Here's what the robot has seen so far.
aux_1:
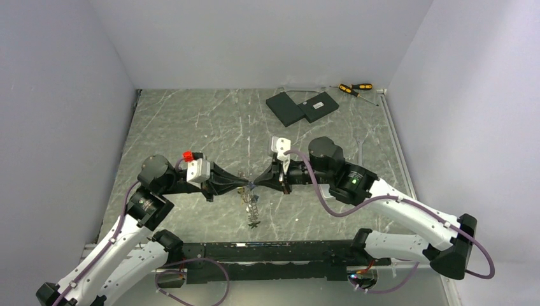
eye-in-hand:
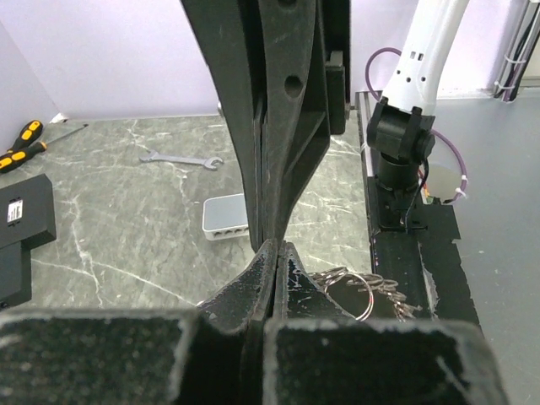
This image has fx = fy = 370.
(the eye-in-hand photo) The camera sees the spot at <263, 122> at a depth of 16 centimeters.
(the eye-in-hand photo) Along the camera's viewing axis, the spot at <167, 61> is 79 centimeters out.
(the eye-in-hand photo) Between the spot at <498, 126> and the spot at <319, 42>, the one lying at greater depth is the spot at <498, 126>.
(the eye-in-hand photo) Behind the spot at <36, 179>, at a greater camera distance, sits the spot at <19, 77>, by 13 centimeters.
